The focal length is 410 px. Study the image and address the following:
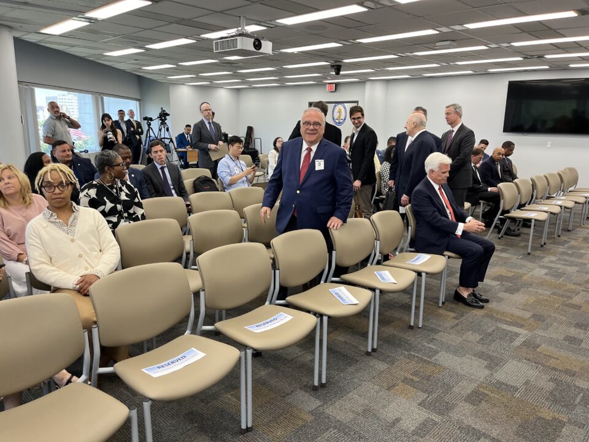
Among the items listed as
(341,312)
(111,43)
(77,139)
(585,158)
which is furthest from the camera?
(77,139)

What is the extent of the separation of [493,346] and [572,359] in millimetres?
519

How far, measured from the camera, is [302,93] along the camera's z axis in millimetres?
16016

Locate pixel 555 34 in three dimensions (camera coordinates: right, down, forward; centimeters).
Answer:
(422, -301, 660)

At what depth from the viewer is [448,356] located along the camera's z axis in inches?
116

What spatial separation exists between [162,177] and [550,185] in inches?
257

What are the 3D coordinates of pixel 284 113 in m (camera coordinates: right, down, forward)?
(-0.42, -4.41, 16.75)

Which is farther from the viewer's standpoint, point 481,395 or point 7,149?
point 7,149

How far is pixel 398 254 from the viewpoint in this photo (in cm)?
376

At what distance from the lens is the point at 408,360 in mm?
2865

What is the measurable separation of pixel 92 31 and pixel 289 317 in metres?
7.29

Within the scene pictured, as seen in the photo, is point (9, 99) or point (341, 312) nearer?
point (341, 312)

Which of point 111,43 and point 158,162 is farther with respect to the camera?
point 111,43

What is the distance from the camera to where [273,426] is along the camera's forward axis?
217 centimetres

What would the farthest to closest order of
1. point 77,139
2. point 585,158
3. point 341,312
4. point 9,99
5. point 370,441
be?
point 77,139 → point 585,158 → point 9,99 → point 341,312 → point 370,441

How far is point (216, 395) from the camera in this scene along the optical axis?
2.43 metres

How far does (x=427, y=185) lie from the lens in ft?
12.2

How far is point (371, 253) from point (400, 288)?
631 mm

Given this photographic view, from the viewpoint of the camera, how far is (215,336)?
10.1 ft

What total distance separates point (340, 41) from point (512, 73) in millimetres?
5721

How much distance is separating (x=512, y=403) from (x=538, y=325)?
1.32 m

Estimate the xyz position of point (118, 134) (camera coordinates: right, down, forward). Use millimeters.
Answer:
(-3363, -1649, 7816)

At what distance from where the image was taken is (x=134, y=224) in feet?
9.66
